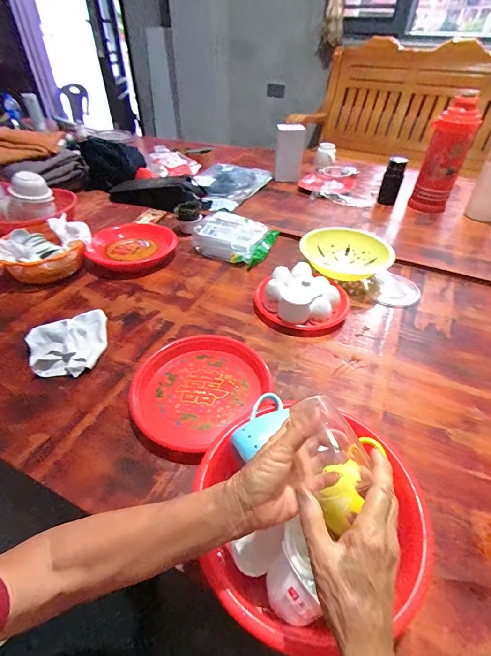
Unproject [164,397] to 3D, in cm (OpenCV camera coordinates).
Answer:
(-15.1, 12.9, 61.0)

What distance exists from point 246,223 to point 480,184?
82.7 centimetres

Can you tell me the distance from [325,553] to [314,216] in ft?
3.581

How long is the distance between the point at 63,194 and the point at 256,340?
2.678 feet

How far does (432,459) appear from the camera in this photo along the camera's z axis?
20.92 inches

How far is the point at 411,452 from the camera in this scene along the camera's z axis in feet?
1.773

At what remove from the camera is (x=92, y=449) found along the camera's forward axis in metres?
0.552

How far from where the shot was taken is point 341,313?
2.566 ft

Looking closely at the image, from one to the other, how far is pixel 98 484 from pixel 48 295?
547 mm

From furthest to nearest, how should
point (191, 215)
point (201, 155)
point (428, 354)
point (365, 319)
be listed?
point (201, 155)
point (191, 215)
point (365, 319)
point (428, 354)

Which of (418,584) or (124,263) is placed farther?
(124,263)

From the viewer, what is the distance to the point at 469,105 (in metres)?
1.051

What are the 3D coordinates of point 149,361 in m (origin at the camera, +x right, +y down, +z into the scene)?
(-0.196, 0.068, 0.669)

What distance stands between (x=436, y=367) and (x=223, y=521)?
1.870 feet

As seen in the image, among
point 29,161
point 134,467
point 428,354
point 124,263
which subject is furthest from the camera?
point 29,161

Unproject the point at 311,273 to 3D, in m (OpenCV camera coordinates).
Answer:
(0.172, -0.141, 0.857)

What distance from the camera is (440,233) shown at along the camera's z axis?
42.32 inches

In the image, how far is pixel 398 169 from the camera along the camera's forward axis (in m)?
1.186

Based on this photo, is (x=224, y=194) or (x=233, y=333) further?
(x=224, y=194)

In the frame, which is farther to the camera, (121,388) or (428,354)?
(428,354)

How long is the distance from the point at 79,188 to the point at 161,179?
366 mm

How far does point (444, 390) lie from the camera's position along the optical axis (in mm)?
639

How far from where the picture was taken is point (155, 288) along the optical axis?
86.6 centimetres
